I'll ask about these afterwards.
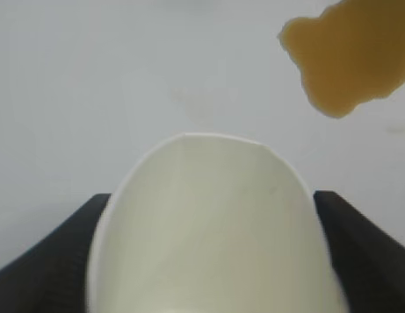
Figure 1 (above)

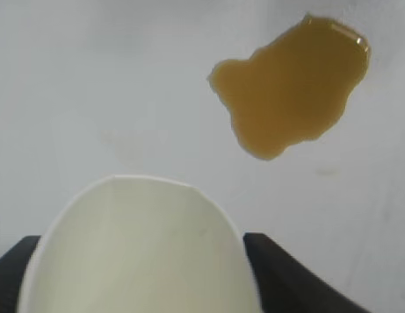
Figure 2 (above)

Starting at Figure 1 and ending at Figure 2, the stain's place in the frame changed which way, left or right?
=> Left
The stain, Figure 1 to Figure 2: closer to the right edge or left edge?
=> Left edge
